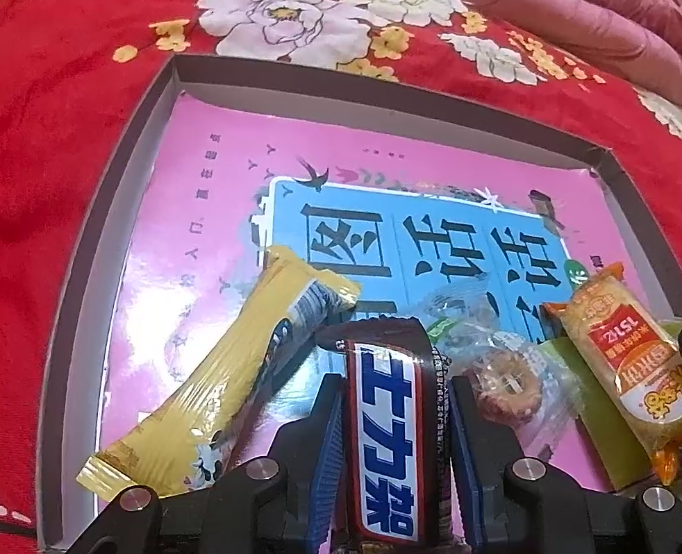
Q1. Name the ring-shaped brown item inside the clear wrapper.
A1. A ring-shaped cookie or pastry

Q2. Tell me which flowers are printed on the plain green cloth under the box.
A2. The cloth is red, not green, with white and yellow flowers.

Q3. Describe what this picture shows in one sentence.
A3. A black gripper holds a dark-wrapped snack bar over a shallow box containing other packaged snacks and a pink and blue printed sheet, all on a red floral cloth.

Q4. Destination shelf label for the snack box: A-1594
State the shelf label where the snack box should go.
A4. A-1594

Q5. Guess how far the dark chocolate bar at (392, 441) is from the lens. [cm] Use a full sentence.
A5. The depth of the dark chocolate bar at (392, 441) is 9.9 cm.

